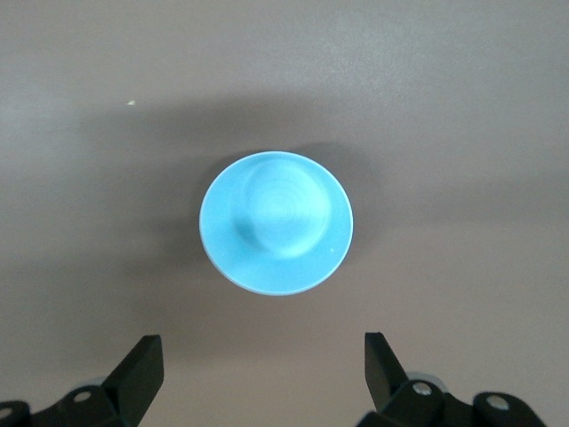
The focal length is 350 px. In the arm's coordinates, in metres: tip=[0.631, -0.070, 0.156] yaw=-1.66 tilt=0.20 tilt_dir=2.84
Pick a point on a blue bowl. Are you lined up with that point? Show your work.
Blue bowl: at (277, 220)
Spot straight below the gripper: (280, 225)
Error right in the image: about -0.002 m
Error up in the image: about 0.005 m
Image right, in the arm's axes = (cos(yaw), sin(yaw)) = (cos(-1.66), sin(-1.66)) = (-0.089, -0.996)
Image up, in the arm's axes = (-sin(yaw), cos(yaw)) = (0.996, -0.089)
Move = error right * image right + error up * image up = -0.002 * (-0.089, -0.996) + 0.005 * (0.996, -0.089) = (0.005, 0.002) m
New position = tip + move = (0.631, -0.070) + (0.005, 0.002) = (0.636, -0.068) m
Length of the move = sqrt(0.005^2 + 0.002^2) = 0.005 m
Lined up (within 0.02 m)? 0.005 < 0.02, so yes
